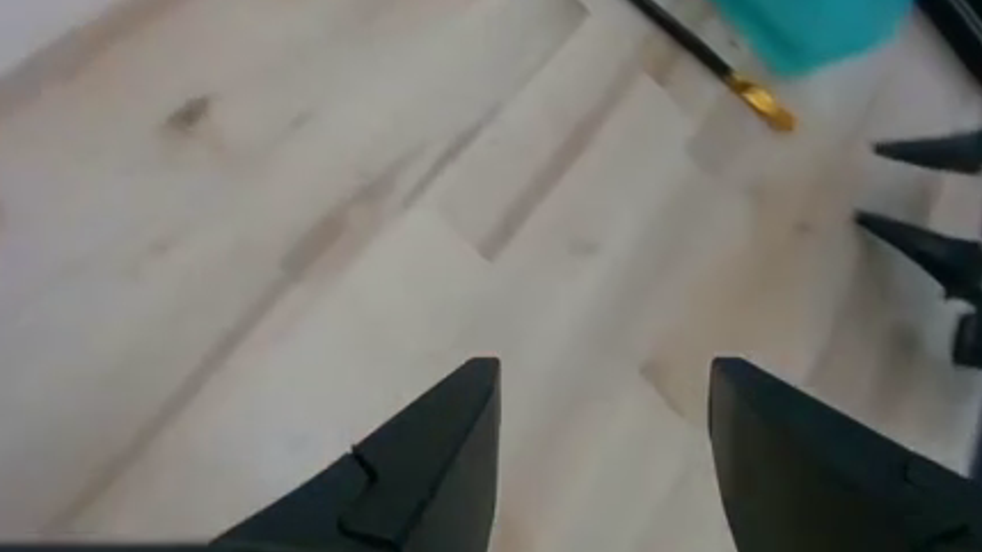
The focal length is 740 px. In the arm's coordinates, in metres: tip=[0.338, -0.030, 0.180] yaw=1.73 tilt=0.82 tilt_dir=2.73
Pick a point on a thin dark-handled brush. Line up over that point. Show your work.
Thin dark-handled brush: at (749, 90)
Spot straight below the gripper: (304, 451)
Offset right in the picture ≈ 0.241 m
Offset up in the picture ≈ 0.219 m
Picture right, in the arm's axes = (cos(yaw), sin(yaw)) = (cos(1.73), sin(1.73)) = (-0.159, 0.987)
Picture up, in the arm's axes = (-sin(yaw), cos(yaw)) = (-0.987, -0.159)
Move = offset right · picture right + offset up · picture up = 0.241 · (-0.159, 0.987) + 0.219 · (-0.987, -0.159) = (-0.254, 0.203) m
Target = tip + move = (0.338, -0.030) + (-0.254, 0.203) = (0.084, 0.173) m
Distance to move = √((-0.254)² + 0.203²) = 0.325 m
Lined up to begin with (within 0.02 m)? 0.325 ≥ 0.02, so no
